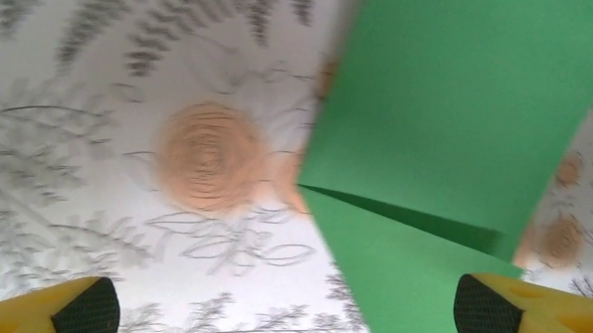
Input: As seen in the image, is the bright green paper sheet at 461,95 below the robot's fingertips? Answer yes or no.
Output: No.
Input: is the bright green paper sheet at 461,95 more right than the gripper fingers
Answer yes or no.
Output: yes
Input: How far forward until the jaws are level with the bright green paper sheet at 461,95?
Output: 8.5 cm.
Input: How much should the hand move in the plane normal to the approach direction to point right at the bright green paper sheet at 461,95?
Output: Right 7.4 cm; up 2.3 cm.
